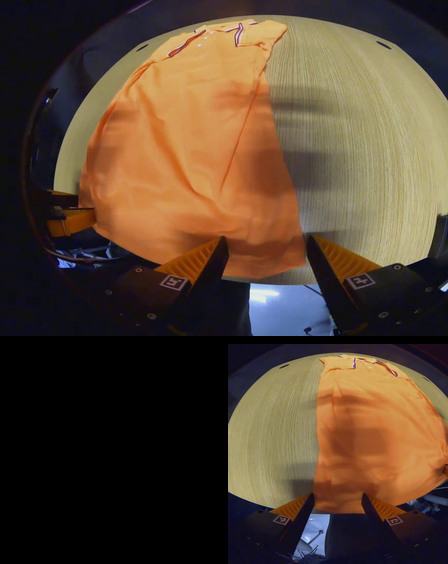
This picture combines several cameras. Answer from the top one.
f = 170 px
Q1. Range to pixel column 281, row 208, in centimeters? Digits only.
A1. 13.0

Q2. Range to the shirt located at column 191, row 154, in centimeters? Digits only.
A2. 16.1

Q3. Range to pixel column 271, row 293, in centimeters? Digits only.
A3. 61.4

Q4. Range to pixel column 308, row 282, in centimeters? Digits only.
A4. 11.0

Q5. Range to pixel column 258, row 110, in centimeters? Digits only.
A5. 16.2

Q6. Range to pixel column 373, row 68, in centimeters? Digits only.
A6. 14.1

